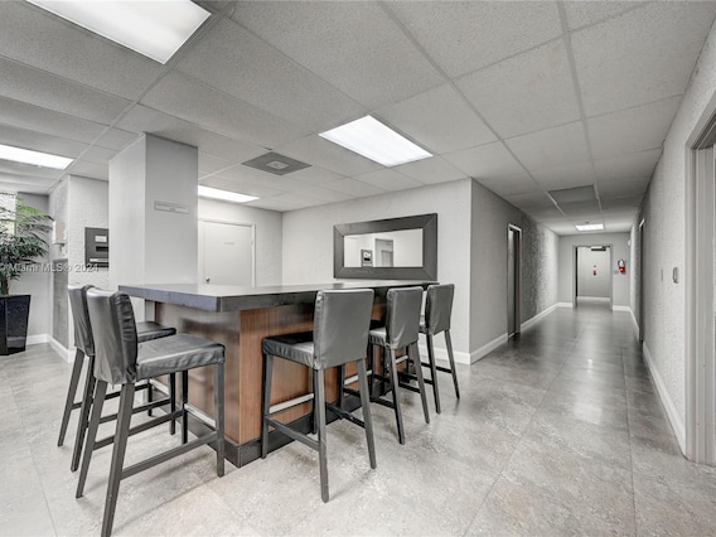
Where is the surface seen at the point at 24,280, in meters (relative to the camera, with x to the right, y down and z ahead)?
(-5.32, 0.19, 5.03)

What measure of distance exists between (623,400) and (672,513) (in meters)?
1.79

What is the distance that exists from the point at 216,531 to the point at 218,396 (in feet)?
1.98

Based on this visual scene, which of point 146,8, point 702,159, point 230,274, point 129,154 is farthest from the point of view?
point 230,274

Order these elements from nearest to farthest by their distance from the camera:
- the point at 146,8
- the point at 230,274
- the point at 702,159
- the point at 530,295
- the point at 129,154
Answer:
the point at 146,8 → the point at 702,159 → the point at 129,154 → the point at 230,274 → the point at 530,295

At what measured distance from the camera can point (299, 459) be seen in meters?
2.09

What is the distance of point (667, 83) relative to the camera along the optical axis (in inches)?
89.1

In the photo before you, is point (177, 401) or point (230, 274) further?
point (230, 274)

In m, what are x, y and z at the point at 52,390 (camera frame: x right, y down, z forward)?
(-3.06, 1.22, 3.17)

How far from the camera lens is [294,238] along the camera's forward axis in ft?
22.2

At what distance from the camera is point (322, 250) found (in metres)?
6.30

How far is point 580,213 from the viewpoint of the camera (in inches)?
284

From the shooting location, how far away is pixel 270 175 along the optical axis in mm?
4287

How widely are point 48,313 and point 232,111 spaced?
17.5 feet

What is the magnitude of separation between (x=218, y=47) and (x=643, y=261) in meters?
6.56

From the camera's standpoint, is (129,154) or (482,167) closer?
(129,154)

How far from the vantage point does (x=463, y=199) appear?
4.53 meters

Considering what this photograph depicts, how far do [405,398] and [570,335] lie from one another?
4.82 m

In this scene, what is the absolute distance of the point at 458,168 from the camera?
4043mm

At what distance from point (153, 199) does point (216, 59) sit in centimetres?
162

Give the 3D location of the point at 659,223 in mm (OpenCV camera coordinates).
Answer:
(3075, -456, 3590)

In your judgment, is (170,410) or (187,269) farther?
(187,269)

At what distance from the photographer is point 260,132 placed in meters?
2.94
